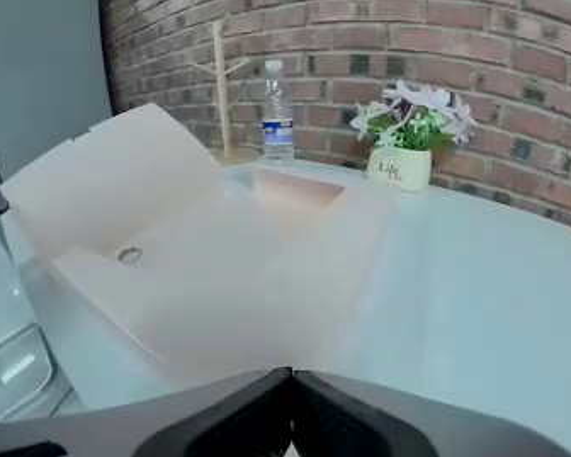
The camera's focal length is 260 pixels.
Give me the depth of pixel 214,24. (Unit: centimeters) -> About 50.6 centimeters from the camera.
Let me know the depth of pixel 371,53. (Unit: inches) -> Looks like 18.3 inches.
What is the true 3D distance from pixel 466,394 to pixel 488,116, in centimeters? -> Somewhere around 50.1 centimeters.
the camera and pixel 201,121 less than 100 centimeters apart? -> yes
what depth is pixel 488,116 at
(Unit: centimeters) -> That's 40.1 centimeters.
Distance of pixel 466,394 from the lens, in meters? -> 0.146 meters.
